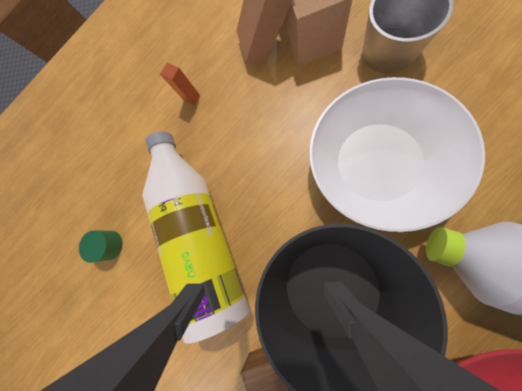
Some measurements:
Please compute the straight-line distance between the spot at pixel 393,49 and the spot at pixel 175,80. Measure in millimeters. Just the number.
227
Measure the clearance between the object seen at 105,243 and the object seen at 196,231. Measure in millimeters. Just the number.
71
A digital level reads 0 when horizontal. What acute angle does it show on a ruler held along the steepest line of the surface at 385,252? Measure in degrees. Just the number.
78
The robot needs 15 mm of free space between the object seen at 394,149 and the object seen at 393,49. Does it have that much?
Yes.
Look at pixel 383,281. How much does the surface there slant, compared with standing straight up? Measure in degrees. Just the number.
14
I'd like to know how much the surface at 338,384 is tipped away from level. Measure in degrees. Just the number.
78
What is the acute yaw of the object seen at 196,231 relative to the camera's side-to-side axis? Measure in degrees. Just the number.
68
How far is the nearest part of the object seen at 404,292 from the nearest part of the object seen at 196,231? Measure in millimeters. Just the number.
24
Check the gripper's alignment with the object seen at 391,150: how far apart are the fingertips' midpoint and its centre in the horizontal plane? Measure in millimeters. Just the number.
145
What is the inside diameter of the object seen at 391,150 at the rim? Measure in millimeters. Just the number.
143
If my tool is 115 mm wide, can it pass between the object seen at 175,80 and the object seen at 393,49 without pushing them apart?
Yes.
